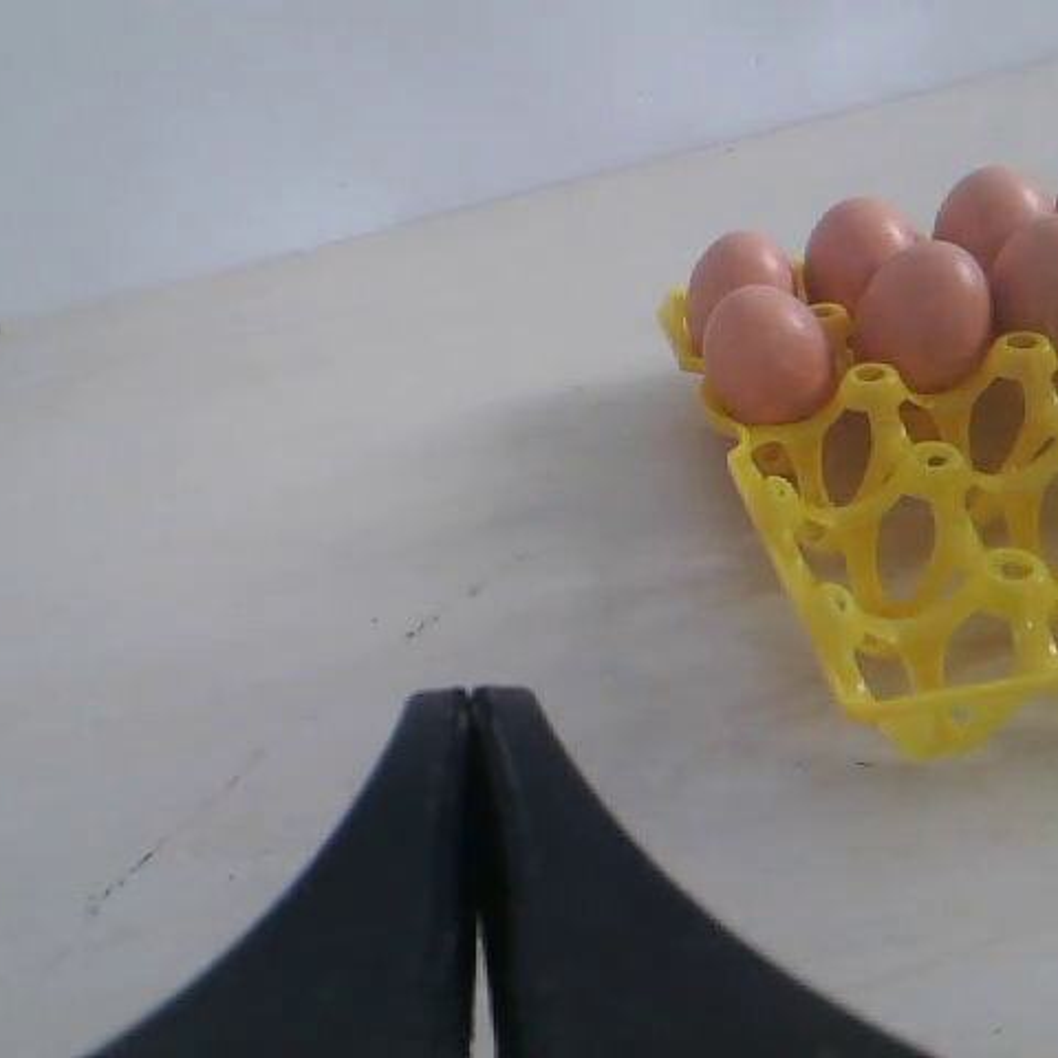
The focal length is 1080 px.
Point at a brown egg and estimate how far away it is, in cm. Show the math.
Position in the image: (770, 358)
Opposite edges: (760, 287), (777, 423)
Size in pixels = √((777 − 760)² + (423 − 287)²) = 137 px
Physical size ≈ 4.5 cm
Distance from the camera = focal length × physical size / size in pixels = 1080 × 4.5 / 137 = 35.5 cm
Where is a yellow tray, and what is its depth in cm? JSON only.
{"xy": [966, 538], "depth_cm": 30.8}
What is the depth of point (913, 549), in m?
0.354
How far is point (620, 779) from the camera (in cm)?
30.8
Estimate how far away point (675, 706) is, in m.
0.325
